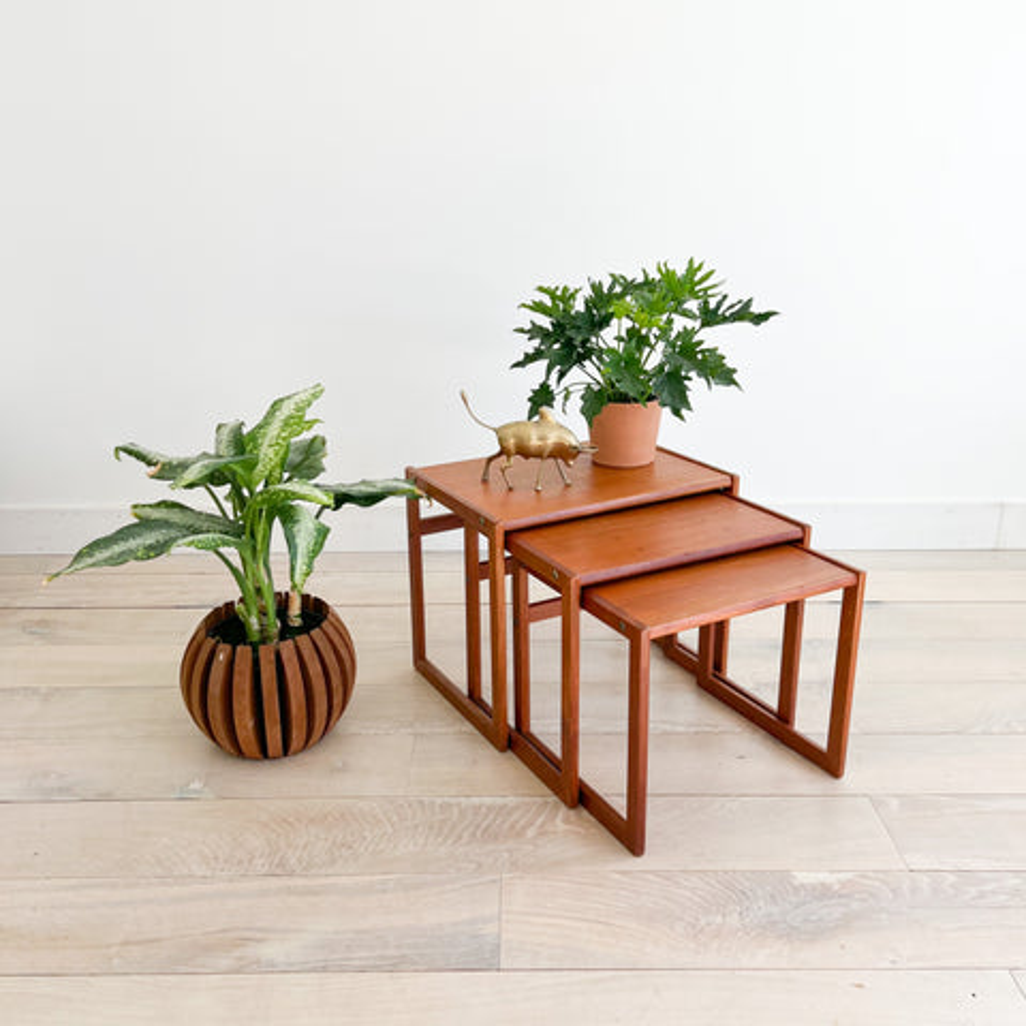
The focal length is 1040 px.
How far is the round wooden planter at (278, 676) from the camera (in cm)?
165.4
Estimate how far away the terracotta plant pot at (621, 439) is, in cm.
184.0
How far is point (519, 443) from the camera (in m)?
1.704
